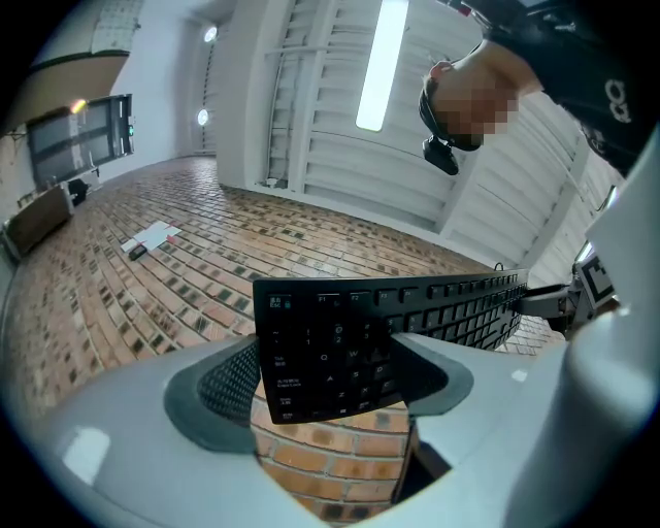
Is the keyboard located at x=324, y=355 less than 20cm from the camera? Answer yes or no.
Yes
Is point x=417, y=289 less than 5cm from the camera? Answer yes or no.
No
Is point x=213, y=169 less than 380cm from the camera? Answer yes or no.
Yes
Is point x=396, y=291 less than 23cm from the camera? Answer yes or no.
Yes
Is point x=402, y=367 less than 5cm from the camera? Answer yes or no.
No
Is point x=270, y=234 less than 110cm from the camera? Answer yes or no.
Yes
